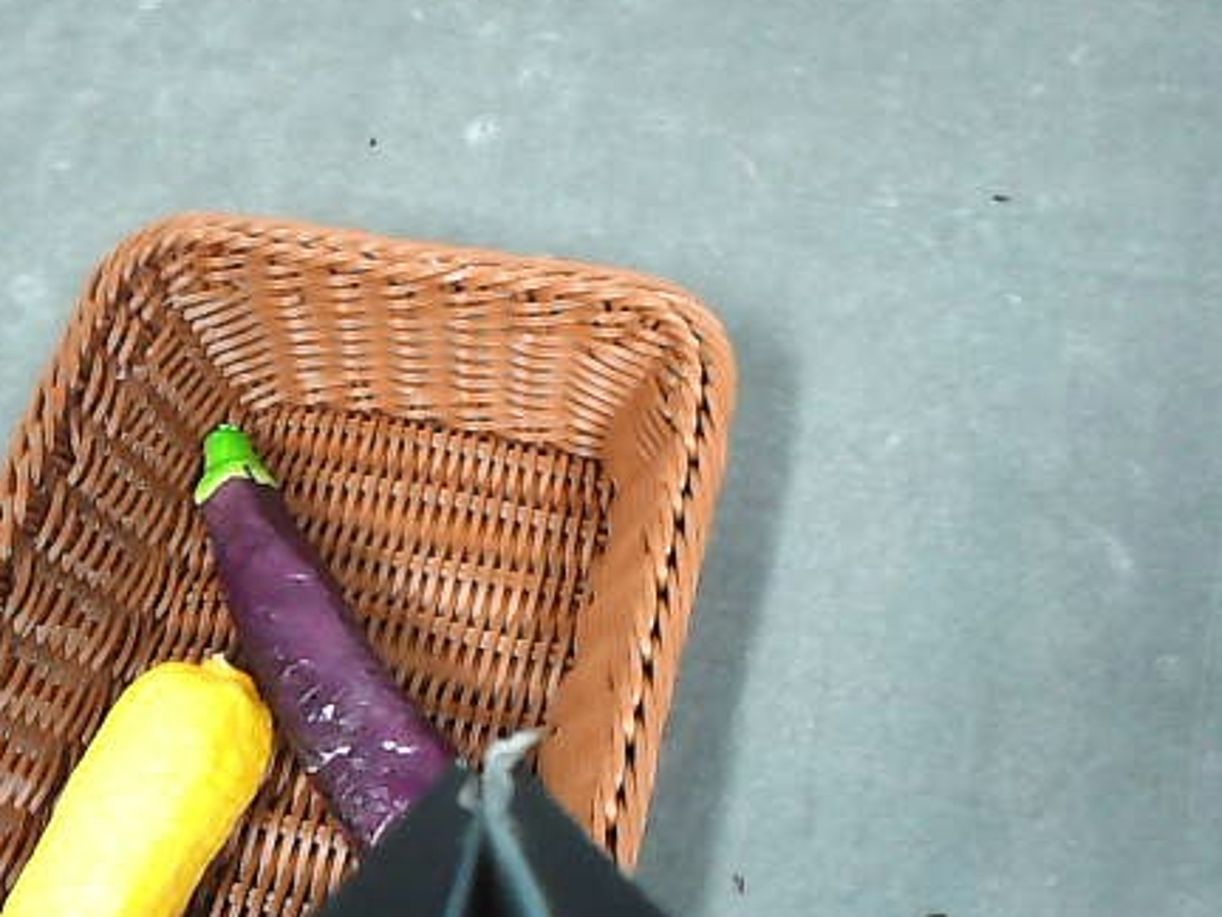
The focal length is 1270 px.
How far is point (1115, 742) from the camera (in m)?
0.361
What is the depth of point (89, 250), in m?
0.464
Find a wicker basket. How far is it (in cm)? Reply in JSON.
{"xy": [493, 431], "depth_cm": 40.5}
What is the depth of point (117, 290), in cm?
36.9
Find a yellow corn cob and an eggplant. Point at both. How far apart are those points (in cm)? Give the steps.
Yellow corn cob: pixel (168, 779), depth ≈ 31.9 cm
Eggplant: pixel (349, 723), depth ≈ 32.8 cm
Gap in the image plane ≈ 4.6 cm
Depth gap = 32.8 - 31.9 = 0.9 cm
Distance = √(gap in the image plane² + depth gap²) = √(4.6² + 0.9²) = 4.7 cm
